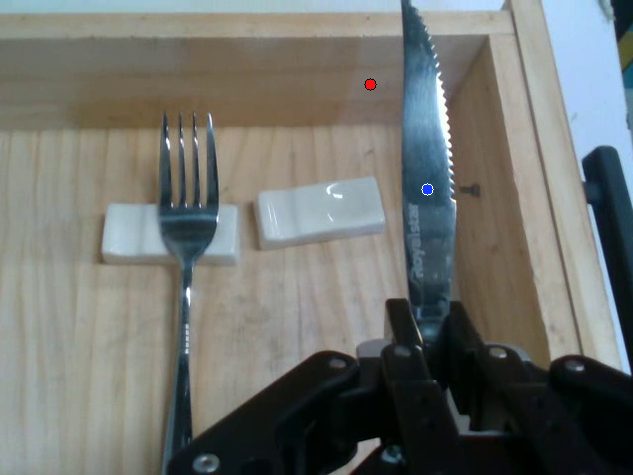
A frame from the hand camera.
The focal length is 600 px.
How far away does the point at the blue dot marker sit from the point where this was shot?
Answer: 17.1 cm
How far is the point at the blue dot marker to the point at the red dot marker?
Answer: 19.4 cm
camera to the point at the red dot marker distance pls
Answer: 35.0 cm
